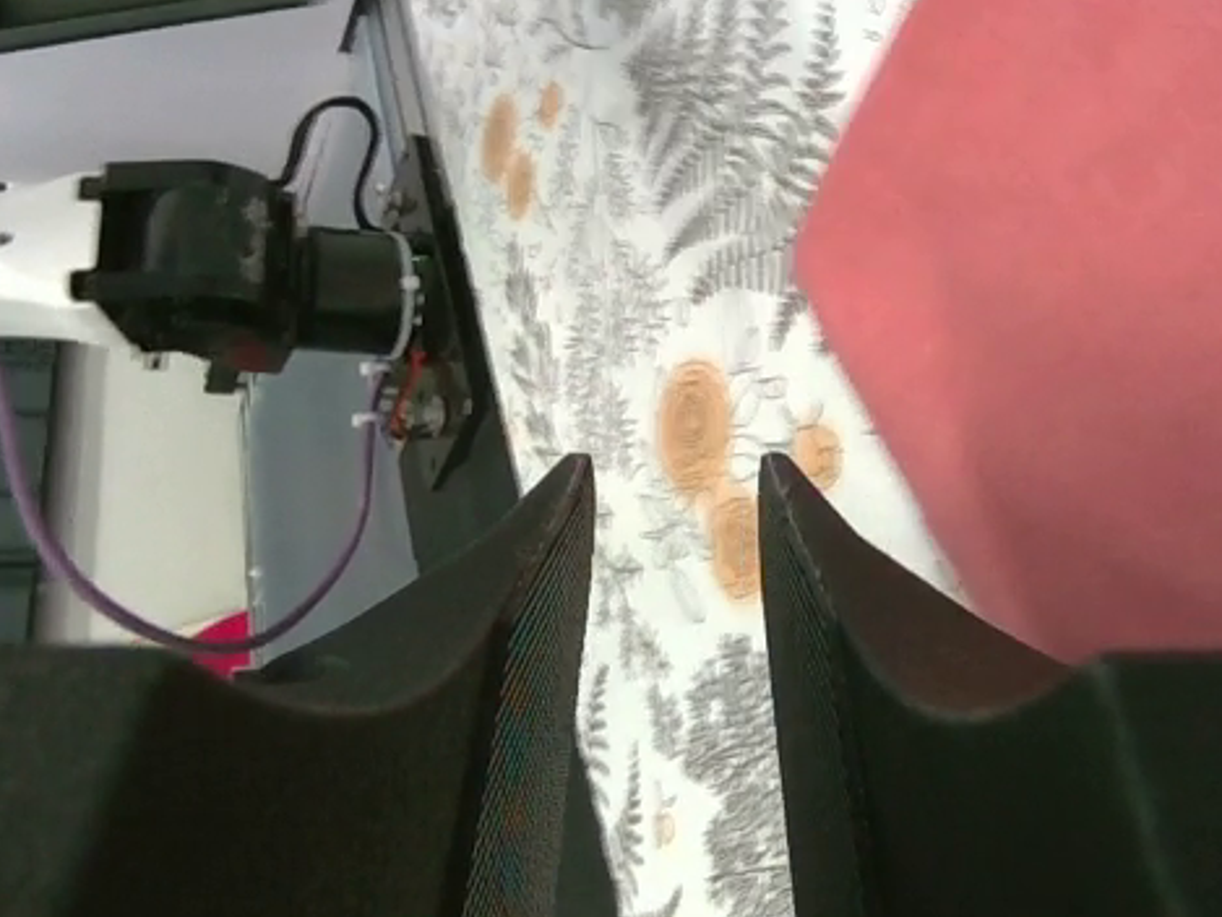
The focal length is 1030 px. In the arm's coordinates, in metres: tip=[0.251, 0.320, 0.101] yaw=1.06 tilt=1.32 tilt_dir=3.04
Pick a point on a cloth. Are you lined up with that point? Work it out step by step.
Cloth: at (1160, 240)
Going straight down, the gripper lands at: (980, 493)
Error right in the picture ~ 0.043 m
Error up in the picture ~ 0.034 m
Picture right, in the arm's axes = (cos(yaw), sin(yaw)) = (cos(1.06), sin(1.06)) = (0.489, 0.872)
Picture up, in the arm's axes = (-sin(yaw), cos(yaw)) = (-0.872, 0.489)
Move = error right * picture right + error up * picture up = 0.043 * (0.489, 0.872) + 0.034 * (-0.872, 0.489) = (-0.009, 0.054) m
Target = tip + move = (0.251, 0.320) + (-0.009, 0.054) = (0.242, 0.374) m
Distance to move = sqrt((-0.009)**2 + 0.054**2) = 0.055 m
Lined up (within 0.02 m)? 0.055 >= 0.02, so no
